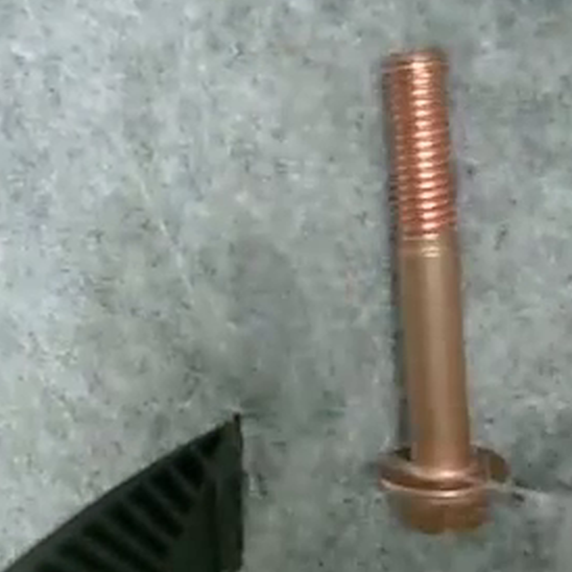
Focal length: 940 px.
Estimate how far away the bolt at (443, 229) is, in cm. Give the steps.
Actual span ≈ 8.0 cm
Edge pixels: (443, 57), (443, 531)
Apparent span = 531 - 57 = 474 px
Distance from the camera = focal length · actual span / apparent span = 940 · 8.0 / 474 = 15.9 cm
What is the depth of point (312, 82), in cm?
16.5
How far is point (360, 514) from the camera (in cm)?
18.6
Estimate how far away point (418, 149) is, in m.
0.150
